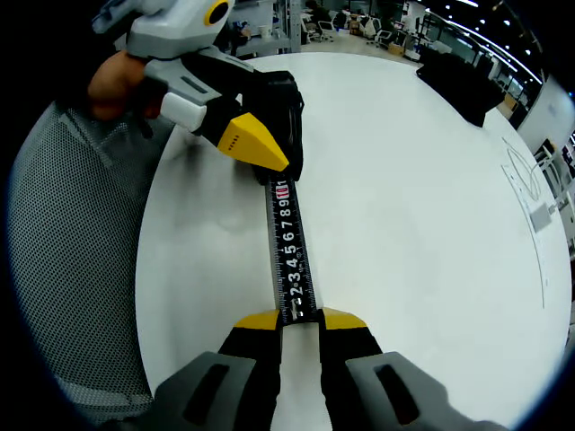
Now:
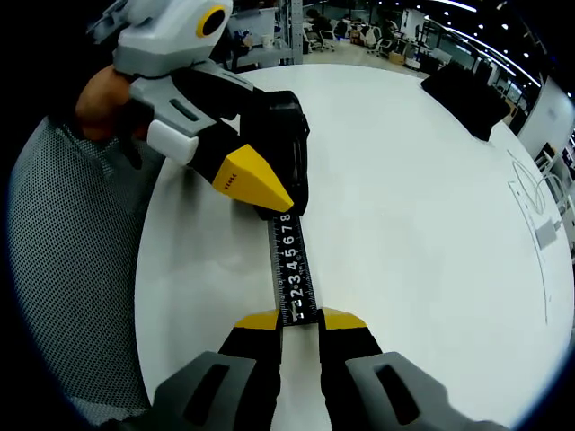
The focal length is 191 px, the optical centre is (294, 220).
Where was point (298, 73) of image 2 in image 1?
[296, 60]
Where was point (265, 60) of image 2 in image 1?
[263, 50]
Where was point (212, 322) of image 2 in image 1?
[212, 289]
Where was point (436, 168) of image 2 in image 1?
[428, 148]
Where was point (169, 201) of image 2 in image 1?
[172, 178]
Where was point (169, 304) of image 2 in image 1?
[170, 275]
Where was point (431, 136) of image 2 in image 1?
[425, 120]
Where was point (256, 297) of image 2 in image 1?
[255, 263]
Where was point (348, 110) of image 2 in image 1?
[343, 95]
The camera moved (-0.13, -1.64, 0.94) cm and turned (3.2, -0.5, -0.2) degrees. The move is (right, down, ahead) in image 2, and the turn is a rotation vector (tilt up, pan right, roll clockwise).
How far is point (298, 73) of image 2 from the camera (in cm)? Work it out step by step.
In image 1: (296, 60)
Lens distortion: too large to triangulate
Depth by eye: about 33.6 cm
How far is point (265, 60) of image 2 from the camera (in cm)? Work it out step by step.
In image 1: (263, 50)
Lens distortion: too large to triangulate
Depth by eye: about 65.6 cm
